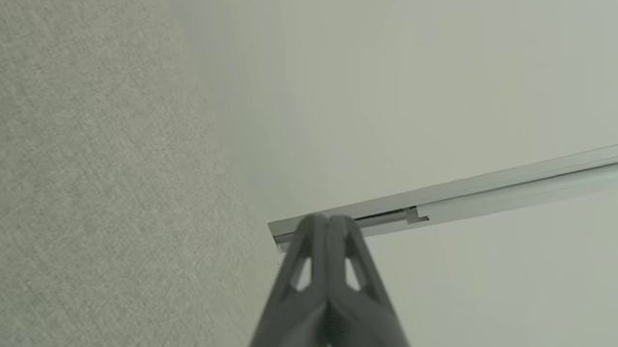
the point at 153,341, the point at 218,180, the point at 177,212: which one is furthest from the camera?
the point at 218,180

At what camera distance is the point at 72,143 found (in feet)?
0.739

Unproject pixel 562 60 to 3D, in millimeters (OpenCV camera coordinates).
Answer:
(341, -153, 613)

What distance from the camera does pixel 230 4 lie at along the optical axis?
66.7 cm

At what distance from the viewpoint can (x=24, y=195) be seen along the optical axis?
193 mm

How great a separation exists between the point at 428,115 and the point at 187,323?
503 millimetres

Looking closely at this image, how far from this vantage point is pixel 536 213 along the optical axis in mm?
699

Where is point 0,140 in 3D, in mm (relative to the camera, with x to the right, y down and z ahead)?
(-121, -13, 192)

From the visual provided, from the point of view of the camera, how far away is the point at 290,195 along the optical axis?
0.763m

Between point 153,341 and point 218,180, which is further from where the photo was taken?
point 218,180

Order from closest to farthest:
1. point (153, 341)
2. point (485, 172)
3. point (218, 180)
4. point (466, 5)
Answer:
point (153, 341), point (218, 180), point (466, 5), point (485, 172)

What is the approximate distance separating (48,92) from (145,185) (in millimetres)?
69

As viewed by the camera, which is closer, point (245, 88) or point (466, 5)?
point (466, 5)

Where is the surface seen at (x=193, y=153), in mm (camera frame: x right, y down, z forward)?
(-79, -14, 331)

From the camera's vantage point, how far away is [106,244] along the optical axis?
22.7 cm

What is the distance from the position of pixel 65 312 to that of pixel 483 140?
604 millimetres

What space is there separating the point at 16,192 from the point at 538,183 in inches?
26.61

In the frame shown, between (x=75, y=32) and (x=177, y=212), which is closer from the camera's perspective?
(x=75, y=32)

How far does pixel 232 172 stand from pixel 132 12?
0.135 meters

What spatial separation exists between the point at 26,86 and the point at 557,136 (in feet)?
2.130

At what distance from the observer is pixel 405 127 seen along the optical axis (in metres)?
0.687

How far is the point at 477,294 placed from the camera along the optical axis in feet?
2.528

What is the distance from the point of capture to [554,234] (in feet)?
2.314
